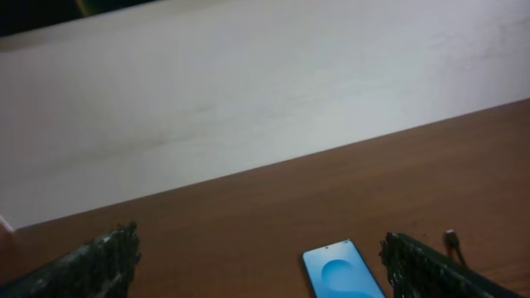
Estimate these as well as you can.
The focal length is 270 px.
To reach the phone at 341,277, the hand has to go right.
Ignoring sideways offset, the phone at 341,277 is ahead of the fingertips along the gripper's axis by 16 cm.
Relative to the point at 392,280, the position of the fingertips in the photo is higher.
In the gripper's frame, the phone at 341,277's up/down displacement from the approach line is 22 cm down.
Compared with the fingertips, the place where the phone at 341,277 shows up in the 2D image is lower.
